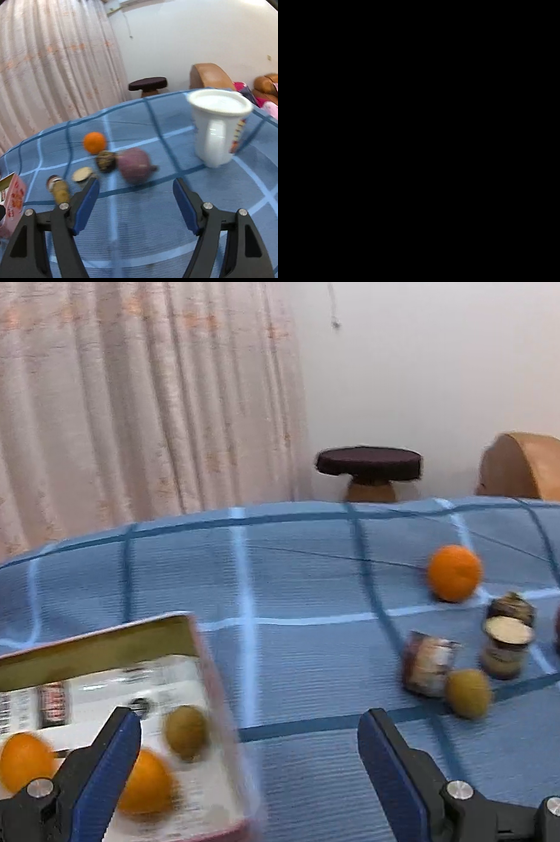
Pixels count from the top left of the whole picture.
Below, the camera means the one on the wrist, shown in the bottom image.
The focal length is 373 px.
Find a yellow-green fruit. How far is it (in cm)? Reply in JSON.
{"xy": [186, 731], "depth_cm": 18.2}
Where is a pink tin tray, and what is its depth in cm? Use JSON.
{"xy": [98, 650], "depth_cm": 22.9}
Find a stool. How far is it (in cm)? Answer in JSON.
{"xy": [367, 469], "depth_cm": 180.5}
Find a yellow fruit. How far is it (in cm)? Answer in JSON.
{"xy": [469, 692], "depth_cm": 17.5}
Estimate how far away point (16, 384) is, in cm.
75.9
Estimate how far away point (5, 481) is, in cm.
80.7
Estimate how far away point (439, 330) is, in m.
1.549
